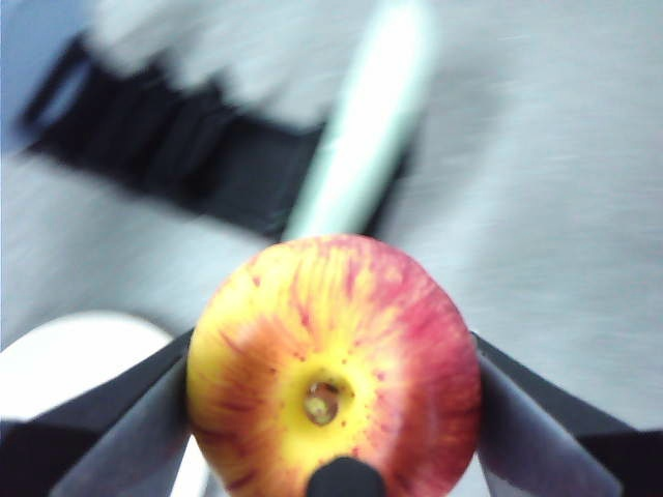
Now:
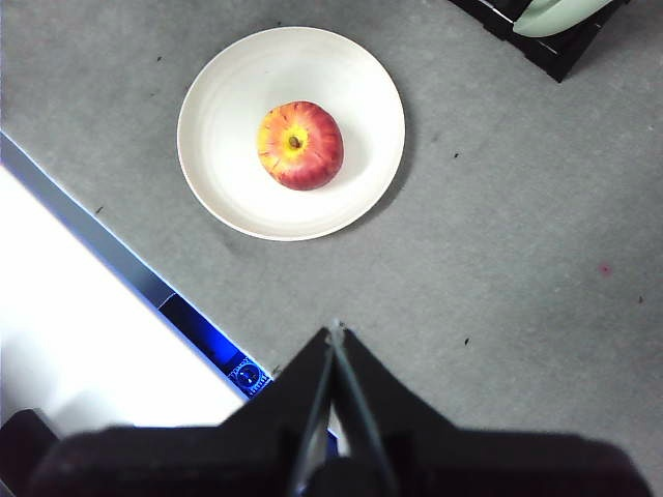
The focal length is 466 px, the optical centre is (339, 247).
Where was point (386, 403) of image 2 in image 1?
on the gripper
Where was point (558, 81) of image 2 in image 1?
hidden
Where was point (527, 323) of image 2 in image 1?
out of view
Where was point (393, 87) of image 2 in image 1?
hidden
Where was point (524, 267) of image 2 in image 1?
out of view
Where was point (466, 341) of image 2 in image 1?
out of view
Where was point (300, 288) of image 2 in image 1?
out of view
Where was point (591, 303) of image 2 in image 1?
out of view
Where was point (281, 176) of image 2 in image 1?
out of view
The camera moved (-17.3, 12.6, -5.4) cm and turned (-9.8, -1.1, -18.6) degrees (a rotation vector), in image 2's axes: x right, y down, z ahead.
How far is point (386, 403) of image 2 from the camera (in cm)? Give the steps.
Same point in image 1: it moves with the camera, so can't triangulate
Depth by eye ≈ 8.8 cm
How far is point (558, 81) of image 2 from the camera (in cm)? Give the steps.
Same point in image 1: hidden, so can't triangulate
Depth by eye ≈ 42.7 cm
